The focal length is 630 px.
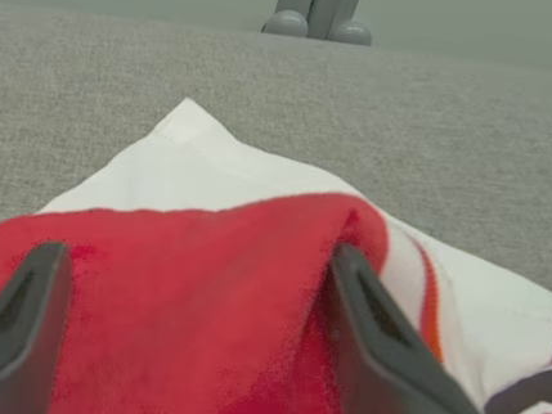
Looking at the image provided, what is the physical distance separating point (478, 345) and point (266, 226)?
8.0 cm

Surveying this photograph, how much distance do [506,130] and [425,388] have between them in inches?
8.36

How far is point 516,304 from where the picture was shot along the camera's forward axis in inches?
6.96

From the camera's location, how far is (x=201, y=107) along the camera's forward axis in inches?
9.12

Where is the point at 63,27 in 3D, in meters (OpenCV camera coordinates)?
(-0.090, -0.077, 0.259)

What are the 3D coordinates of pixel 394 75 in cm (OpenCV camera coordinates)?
(5.2, -5.9, 29.4)

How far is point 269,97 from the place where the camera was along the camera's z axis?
25.0 centimetres

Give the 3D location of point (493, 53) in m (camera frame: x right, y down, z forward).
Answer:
(0.211, -0.151, 0.660)

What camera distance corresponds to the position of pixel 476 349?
0.161 meters

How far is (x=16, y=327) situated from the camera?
0.262ft

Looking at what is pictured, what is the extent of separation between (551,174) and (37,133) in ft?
0.613

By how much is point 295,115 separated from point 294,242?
0.145 m

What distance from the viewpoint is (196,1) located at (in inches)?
22.50

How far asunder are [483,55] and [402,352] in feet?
2.060

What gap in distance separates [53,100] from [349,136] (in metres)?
0.108

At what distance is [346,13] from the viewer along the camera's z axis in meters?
0.611

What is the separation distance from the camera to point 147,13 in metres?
0.569

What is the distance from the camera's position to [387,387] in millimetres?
81
